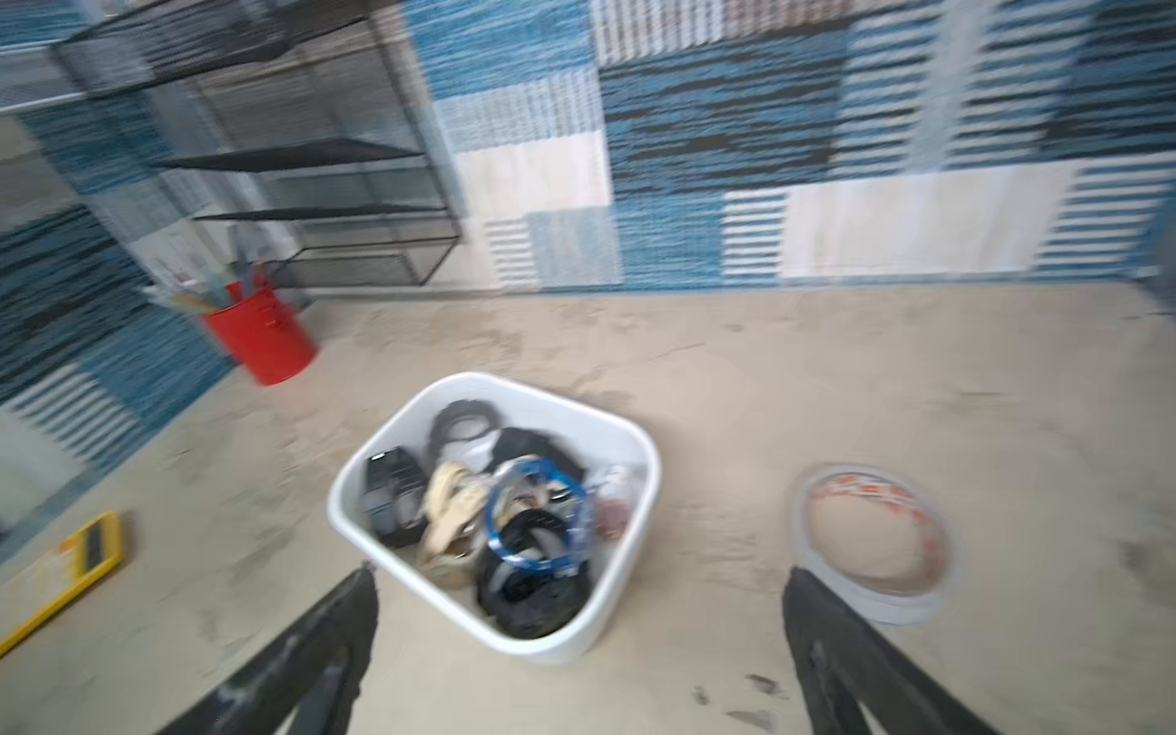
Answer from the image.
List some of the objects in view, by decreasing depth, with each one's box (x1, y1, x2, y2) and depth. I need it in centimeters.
red bucket: [202, 285, 317, 385], 55.5 cm
tape roll: [427, 400, 501, 467], 40.6 cm
white plastic bin: [328, 372, 662, 664], 35.3 cm
tape roll: [483, 457, 595, 576], 27.2 cm
tape roll: [788, 464, 959, 625], 25.8 cm

